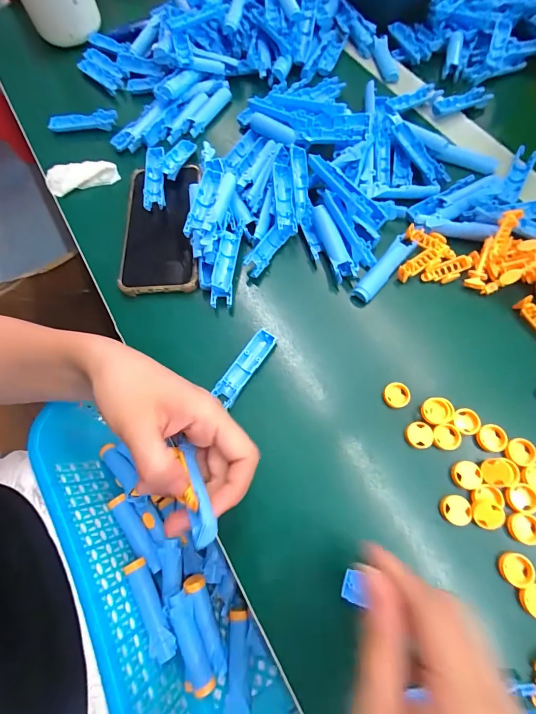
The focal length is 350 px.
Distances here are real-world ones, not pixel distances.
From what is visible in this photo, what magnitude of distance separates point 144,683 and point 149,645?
0.023m

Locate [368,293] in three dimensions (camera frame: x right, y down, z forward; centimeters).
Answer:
(8.8, -5.6, 30.3)

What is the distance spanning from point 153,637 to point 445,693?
0.260 m

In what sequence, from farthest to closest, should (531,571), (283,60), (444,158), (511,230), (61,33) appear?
(61,33) > (283,60) > (444,158) > (511,230) > (531,571)

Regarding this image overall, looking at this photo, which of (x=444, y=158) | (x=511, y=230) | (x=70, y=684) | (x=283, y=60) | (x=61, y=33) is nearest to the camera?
(x=70, y=684)

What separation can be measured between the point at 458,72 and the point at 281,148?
27.6 cm

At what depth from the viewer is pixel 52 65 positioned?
48.1 cm

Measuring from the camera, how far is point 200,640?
0.296 m

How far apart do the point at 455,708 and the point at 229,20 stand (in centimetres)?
63.3

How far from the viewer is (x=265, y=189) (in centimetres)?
34.2

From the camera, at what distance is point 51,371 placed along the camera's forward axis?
25.1 centimetres

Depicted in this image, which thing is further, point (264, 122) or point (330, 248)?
point (264, 122)

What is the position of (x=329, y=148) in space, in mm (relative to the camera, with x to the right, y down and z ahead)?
(65, -220, 364)

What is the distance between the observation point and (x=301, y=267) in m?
0.330

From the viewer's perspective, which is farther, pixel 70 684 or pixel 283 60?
pixel 283 60

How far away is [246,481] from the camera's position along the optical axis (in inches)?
7.85

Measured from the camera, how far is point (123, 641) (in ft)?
0.910

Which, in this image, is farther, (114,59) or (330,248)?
(114,59)

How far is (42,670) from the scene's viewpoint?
236 millimetres

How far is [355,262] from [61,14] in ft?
1.697

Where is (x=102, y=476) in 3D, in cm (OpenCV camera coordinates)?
(-17.9, 13.0, 37.3)

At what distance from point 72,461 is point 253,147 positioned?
385mm

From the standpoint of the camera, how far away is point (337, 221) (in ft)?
1.051
